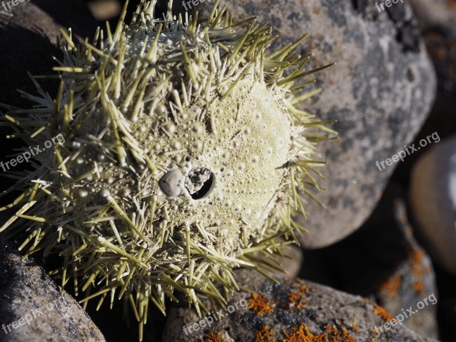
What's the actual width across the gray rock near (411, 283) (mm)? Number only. 17
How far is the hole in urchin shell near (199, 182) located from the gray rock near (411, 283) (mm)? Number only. 98
